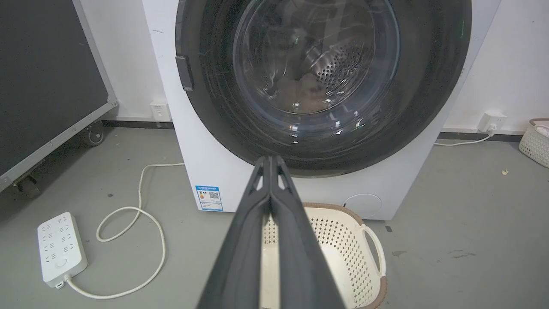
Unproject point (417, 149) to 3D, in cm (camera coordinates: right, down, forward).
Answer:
(33.8, -0.3, 48.3)

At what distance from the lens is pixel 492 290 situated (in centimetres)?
49.6

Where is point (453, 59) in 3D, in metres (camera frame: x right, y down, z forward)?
(0.294, -0.149, 0.327)

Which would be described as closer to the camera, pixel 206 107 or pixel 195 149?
pixel 206 107

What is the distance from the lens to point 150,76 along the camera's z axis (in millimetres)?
1002

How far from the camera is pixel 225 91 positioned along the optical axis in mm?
422

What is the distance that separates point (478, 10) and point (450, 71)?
0.111 meters

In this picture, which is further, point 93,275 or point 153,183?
point 153,183

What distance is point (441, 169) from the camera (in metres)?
0.880

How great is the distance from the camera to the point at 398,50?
356 mm

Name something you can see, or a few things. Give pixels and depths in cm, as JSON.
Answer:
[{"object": "door", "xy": [318, 73], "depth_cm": 43.2}, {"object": "black wheeled case", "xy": [47, 85], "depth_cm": 72.6}]

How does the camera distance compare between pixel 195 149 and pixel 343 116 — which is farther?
pixel 195 149

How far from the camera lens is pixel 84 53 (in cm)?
86.7

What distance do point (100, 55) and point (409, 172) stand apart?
52.35 inches

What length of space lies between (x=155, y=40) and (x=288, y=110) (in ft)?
0.962

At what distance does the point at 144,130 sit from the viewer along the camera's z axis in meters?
1.151

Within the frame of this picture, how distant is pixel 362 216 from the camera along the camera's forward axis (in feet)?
2.095

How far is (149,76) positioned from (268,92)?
2.733ft
